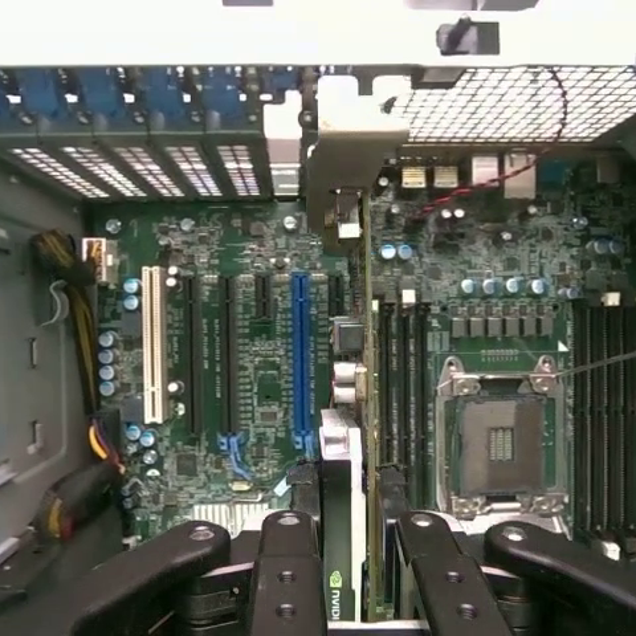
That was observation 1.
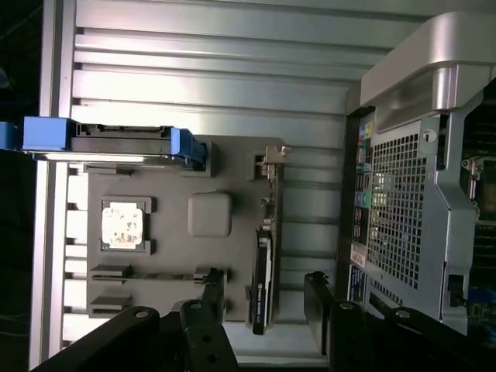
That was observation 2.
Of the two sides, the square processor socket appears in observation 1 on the right.
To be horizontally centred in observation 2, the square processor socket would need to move right.
